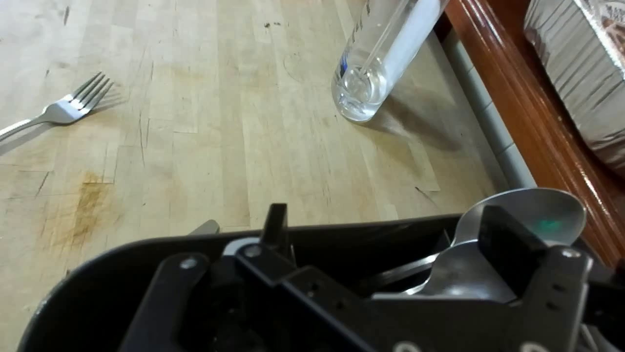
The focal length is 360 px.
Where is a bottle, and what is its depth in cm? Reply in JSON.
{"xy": [396, 23], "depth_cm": 35.8}
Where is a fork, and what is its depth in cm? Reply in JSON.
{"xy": [72, 106], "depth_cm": 33.2}
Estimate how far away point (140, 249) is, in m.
0.142
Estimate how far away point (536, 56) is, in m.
0.338
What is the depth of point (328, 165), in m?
0.398
